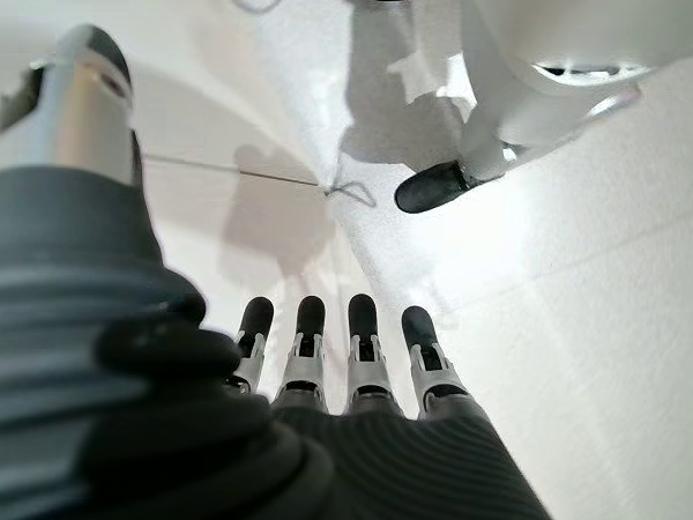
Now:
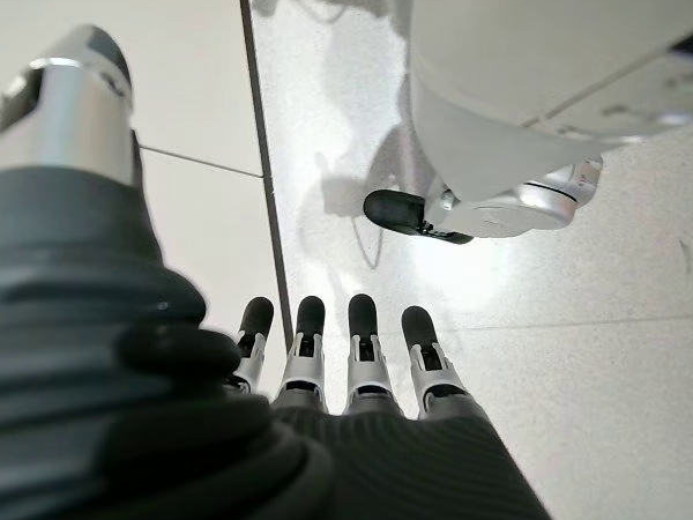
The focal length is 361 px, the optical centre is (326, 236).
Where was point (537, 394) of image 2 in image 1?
[654, 304]
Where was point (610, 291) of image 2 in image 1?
[688, 182]
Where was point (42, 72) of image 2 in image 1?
on the gripper
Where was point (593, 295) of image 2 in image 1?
[674, 191]
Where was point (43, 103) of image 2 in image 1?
on the gripper
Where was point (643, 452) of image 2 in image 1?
out of view
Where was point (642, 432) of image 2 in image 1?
out of view
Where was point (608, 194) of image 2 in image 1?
[655, 91]
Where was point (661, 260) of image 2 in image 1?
out of view
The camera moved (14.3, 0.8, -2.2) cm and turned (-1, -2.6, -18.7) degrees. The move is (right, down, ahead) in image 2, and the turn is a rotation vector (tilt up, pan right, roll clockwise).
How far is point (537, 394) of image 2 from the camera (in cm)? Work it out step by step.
In image 1: (654, 304)
Lens distortion: too large to triangulate
Depth by eye ≈ 58.7 cm
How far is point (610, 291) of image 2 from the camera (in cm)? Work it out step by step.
In image 1: (688, 182)
Lens distortion: too large to triangulate
Depth by eye ≈ 56.7 cm
